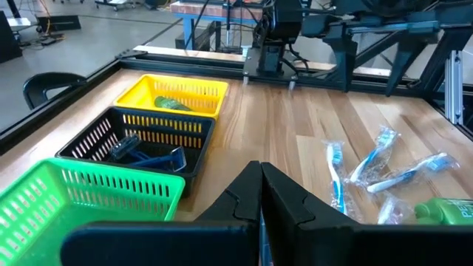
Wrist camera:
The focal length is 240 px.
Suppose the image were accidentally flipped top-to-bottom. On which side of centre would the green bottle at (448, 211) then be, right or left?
Right.
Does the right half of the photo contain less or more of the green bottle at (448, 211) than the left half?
More.
